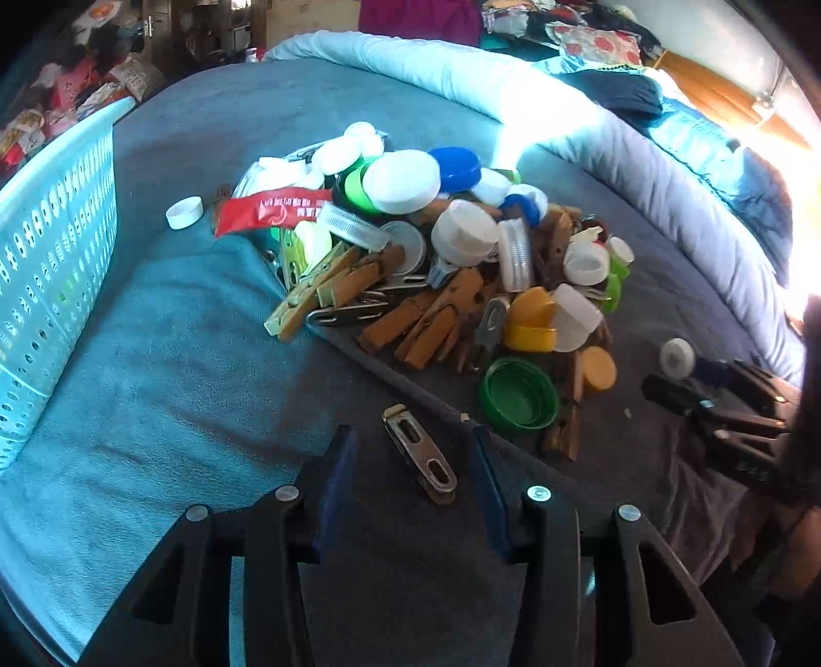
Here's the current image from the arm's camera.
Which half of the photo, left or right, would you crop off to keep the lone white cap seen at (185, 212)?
right
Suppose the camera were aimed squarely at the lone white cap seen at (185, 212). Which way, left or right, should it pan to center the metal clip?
right
